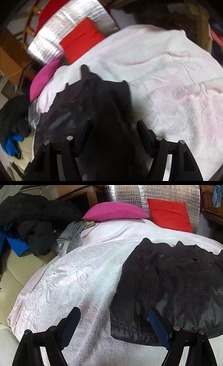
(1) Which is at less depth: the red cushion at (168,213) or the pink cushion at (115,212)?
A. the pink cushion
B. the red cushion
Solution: A.
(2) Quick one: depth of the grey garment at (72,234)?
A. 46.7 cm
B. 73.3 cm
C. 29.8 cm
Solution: A.
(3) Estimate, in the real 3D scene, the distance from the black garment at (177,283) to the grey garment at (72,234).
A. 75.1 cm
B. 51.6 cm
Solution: B.
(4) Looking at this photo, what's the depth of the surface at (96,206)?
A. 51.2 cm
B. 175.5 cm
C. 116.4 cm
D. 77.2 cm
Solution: A.
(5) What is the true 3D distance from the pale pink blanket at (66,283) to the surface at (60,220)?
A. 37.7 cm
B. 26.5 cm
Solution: A.
